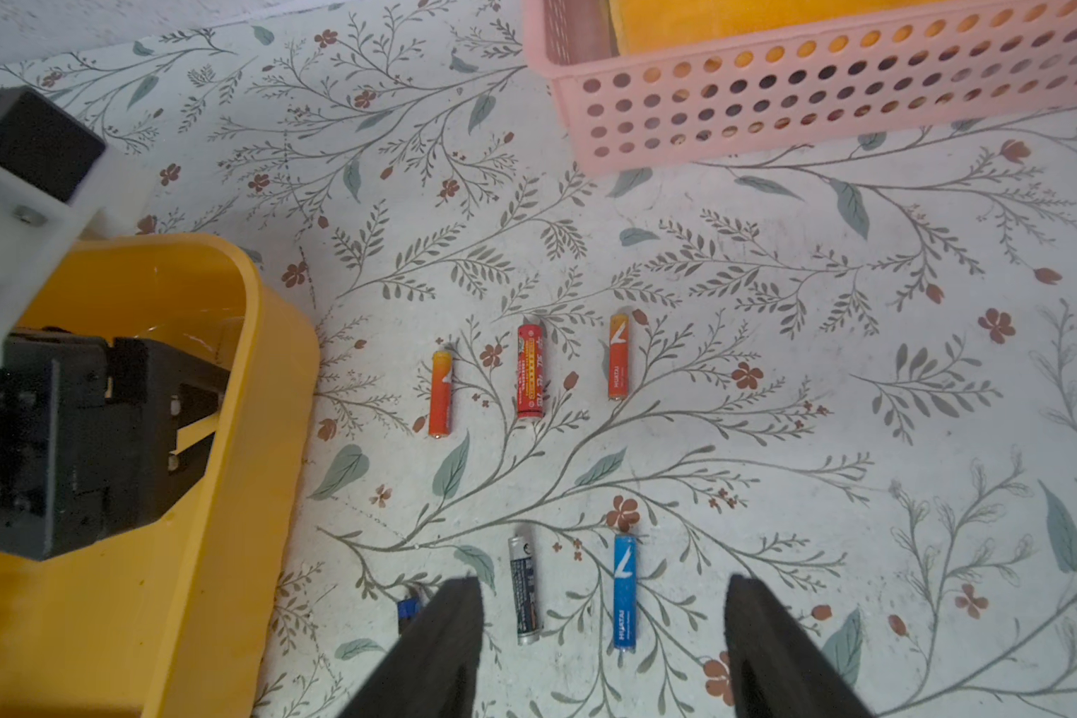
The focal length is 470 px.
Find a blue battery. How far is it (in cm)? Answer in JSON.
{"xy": [624, 551], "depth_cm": 21.9}
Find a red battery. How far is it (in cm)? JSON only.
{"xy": [530, 333], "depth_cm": 25.5}
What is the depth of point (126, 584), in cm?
24.6
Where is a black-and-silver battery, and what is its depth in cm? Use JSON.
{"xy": [520, 548], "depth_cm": 22.4}
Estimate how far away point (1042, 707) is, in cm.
19.0
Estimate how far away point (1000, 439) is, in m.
0.224
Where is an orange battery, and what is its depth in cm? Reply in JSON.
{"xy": [440, 395], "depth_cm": 25.4}
